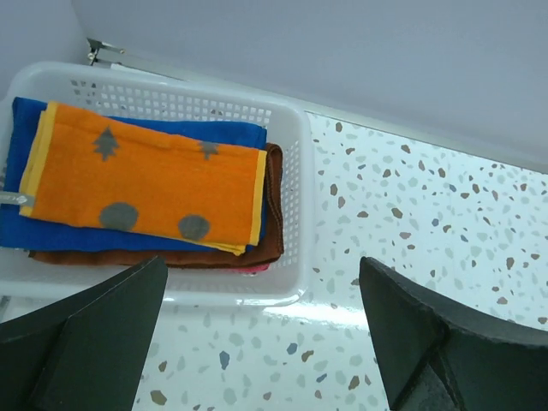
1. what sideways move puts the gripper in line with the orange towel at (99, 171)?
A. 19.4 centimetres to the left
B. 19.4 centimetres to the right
A
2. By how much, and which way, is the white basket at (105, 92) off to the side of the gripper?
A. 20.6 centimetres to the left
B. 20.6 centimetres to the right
A
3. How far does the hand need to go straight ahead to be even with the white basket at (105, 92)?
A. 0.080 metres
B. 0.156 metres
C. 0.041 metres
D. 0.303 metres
D
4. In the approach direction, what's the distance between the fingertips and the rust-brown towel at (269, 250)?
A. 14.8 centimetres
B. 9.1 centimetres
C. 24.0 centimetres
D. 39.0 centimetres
A
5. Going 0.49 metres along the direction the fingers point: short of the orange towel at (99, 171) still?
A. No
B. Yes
A
